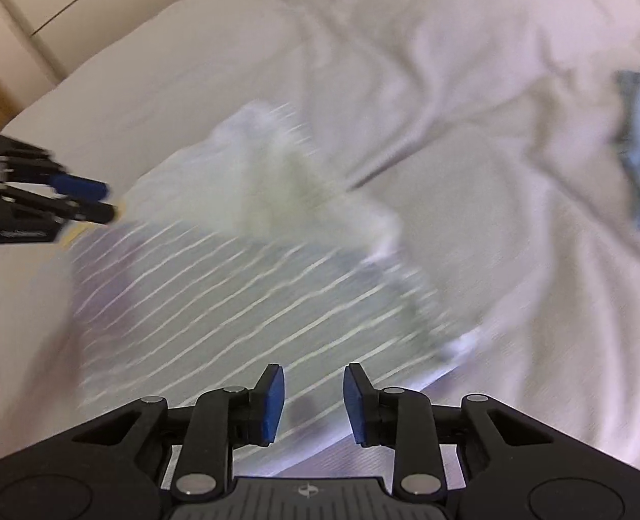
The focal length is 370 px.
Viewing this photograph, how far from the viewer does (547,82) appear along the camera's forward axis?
0.295m

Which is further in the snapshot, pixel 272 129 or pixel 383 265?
pixel 272 129

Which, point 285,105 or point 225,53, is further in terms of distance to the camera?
point 225,53

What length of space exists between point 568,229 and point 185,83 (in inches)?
20.70

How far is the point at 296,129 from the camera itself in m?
0.351

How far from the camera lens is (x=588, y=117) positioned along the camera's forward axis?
26.2cm

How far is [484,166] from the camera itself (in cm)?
26.2

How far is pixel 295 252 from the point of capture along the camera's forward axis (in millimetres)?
261

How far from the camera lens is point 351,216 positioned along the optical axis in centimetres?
26.2

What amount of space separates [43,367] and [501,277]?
399 millimetres

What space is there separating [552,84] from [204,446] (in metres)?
0.400

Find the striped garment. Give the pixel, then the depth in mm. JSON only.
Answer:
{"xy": [232, 278], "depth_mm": 269}

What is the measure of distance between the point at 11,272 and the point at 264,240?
16.50 inches

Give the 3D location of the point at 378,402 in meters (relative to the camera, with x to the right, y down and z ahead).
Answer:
(0.016, 0.038, 0.096)

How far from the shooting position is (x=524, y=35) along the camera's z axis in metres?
0.315

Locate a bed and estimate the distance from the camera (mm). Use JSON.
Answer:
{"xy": [490, 95], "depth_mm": 306}

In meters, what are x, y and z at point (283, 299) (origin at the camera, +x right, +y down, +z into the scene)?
(-0.023, 0.025, 0.244)

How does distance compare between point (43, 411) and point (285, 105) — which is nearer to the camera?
point (43, 411)

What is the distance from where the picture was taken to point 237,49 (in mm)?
509
